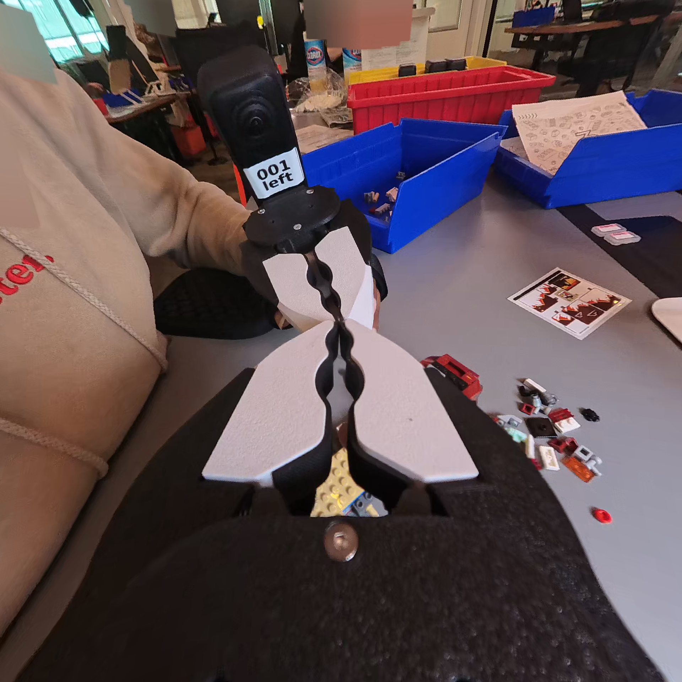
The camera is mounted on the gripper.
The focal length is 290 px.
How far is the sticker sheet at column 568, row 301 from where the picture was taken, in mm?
326mm

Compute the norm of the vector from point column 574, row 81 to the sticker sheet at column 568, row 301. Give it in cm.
372.2cm

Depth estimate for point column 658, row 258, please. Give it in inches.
14.3in

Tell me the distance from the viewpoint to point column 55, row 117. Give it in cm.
25.2cm

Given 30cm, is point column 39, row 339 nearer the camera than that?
yes

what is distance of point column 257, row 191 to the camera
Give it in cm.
21.3cm

